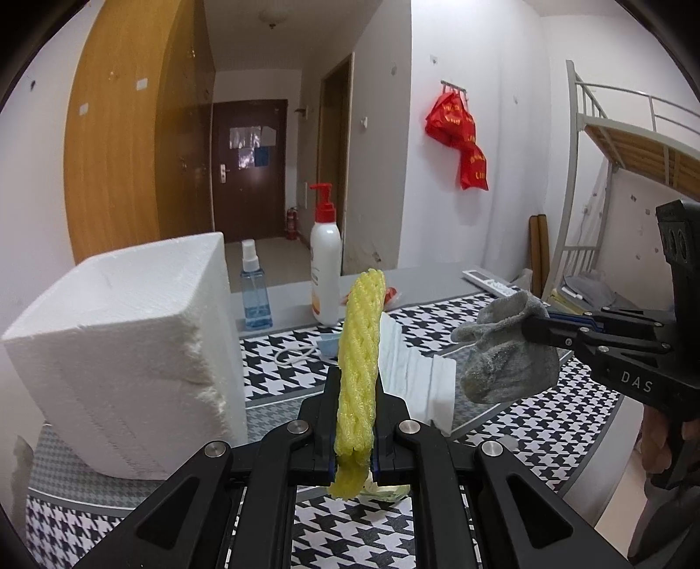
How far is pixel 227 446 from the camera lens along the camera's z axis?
0.220ft

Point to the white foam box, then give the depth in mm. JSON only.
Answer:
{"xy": [127, 346], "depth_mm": 99}

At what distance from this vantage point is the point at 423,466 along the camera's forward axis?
2.43 inches

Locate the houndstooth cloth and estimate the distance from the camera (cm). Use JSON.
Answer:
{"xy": [547, 428], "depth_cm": 21.8}

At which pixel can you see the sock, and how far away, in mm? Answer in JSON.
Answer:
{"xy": [503, 350], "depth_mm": 159}

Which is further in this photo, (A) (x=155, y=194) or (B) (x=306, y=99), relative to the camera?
(B) (x=306, y=99)

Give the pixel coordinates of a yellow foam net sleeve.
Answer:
(359,350)

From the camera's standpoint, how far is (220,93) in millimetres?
2430

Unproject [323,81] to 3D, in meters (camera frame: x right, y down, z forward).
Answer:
(-0.296, -2.275, 2.039)

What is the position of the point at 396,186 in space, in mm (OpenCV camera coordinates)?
(247, -660, 1400)

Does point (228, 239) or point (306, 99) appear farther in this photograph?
point (228, 239)

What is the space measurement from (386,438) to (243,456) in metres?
0.045

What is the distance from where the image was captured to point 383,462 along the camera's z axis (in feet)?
0.225

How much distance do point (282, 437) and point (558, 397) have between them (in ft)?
1.148

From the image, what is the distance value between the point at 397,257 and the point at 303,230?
7.026 ft

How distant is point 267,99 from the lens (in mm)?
2734

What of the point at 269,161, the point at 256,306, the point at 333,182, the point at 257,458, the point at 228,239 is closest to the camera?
the point at 257,458

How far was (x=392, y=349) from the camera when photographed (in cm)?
28.9

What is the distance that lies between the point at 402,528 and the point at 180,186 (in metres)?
2.014

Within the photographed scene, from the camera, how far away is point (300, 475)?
6.6 cm

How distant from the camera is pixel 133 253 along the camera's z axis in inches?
7.94
